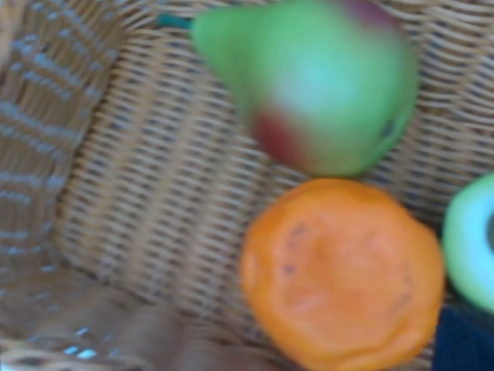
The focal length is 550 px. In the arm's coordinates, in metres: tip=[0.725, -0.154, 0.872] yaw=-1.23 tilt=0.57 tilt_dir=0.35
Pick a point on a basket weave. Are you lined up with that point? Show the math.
Basket weave: at (94, 188)
Where the gripper would land: (211, 317)
Error right in the picture ≈ -0.053 m
Error up in the picture ≈ 0.058 m
Picture right, in the arm's axes = (cos(yaw), sin(yaw)) = (cos(-1.23), sin(-1.23)) = (0.334, -0.942)
Picture up, in the arm's axes = (-sin(yaw), cos(yaw)) = (0.942, 0.334)
Move = error right * picture right + error up * picture up = -0.053 * (0.334, -0.942) + 0.058 * (0.942, 0.334) = (0.037, 0.069) m
Target = tip + move = (0.725, -0.154) + (0.037, 0.069) = (0.762, -0.085) m
Length of the move = sqrt(0.037^2 + 0.069^2) = 0.078 m
Lined up (within 0.02 m)? 0.078 >= 0.02, so no
